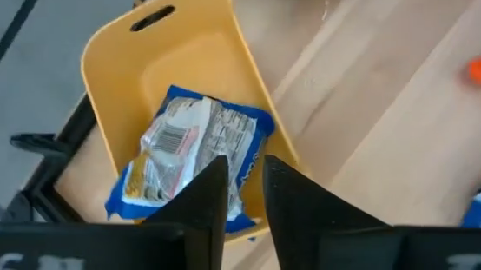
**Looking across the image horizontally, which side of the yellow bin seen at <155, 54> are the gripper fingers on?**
Right.

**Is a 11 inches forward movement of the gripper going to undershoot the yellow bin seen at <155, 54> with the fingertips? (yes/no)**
No.

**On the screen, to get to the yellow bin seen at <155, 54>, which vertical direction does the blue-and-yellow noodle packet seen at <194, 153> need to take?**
Up.

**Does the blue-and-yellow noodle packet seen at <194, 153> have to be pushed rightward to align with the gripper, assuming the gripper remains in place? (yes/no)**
Yes.

